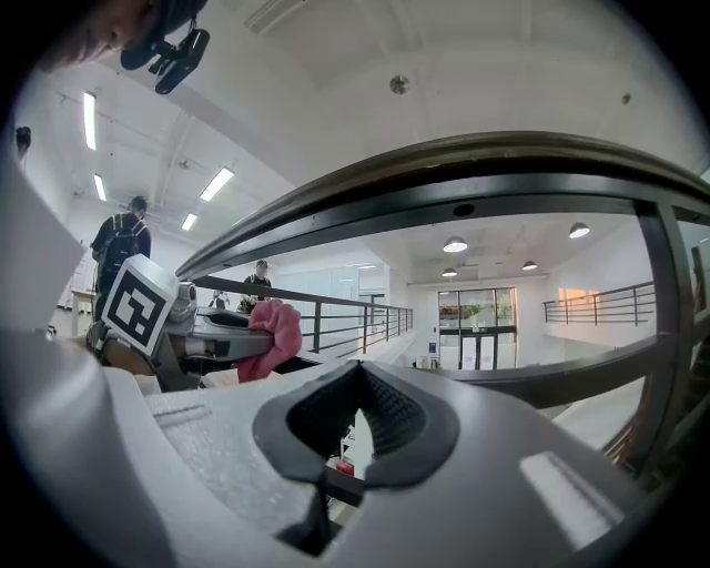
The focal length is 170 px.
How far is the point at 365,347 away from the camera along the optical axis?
2.644 meters

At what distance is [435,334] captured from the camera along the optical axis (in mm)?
6221

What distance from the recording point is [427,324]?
6403 millimetres

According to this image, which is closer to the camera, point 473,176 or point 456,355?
point 473,176

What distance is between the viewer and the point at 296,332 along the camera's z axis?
18.5 centimetres

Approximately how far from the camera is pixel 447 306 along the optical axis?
250.28 inches

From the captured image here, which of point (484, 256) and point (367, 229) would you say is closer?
point (367, 229)

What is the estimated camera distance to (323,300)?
68.54 inches

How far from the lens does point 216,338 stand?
0.138m

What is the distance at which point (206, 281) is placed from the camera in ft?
2.530

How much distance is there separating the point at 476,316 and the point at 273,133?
25.338 feet

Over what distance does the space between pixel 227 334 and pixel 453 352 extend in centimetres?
749.4

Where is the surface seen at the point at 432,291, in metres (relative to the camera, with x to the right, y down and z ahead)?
(2.945, 0.440, 6.611)

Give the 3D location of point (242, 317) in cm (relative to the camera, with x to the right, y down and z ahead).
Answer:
(-16.4, 5.2, 20.3)

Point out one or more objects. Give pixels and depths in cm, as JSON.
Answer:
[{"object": "handrail", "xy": [477, 173], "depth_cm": 11.0}]

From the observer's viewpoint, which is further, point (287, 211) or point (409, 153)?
point (287, 211)

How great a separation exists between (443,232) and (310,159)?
11.974 feet

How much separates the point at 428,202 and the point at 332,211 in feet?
0.322
